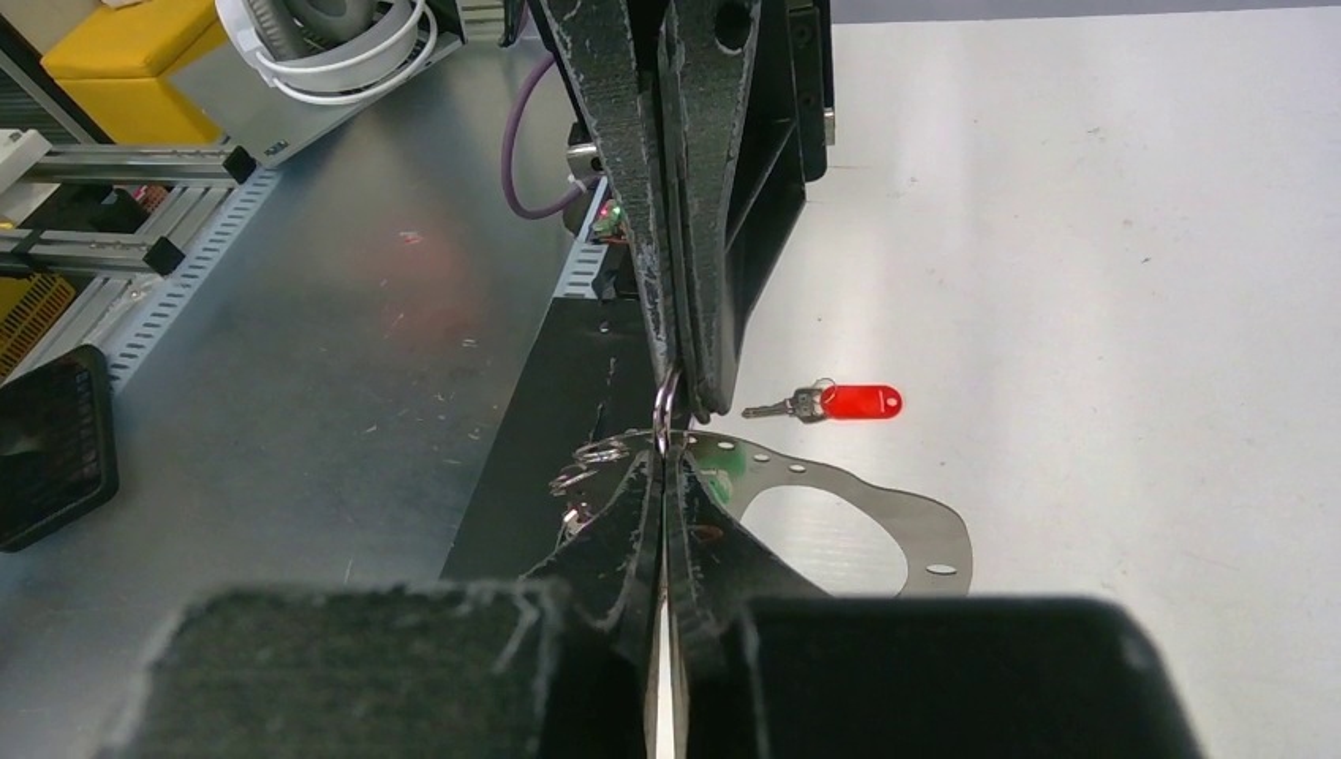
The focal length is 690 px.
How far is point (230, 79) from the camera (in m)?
0.751
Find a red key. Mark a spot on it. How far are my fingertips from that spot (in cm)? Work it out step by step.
Where the fingertips would meet: at (665, 467), depth ≈ 14.9 cm
Red key: at (849, 402), depth ≈ 41.3 cm
Ahead = object depth - fingertip depth = 41.3 - 14.9 = 26.4 cm
Right of the fingertips ≈ 10.9 cm
Down from the fingertips ≈ -0.7 cm
Distance = √(ahead² + right² + down²) = √(26.4² + 10.9² + (-0.7)²) = 28.6 cm
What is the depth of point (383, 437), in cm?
46.2
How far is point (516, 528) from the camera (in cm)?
40.6
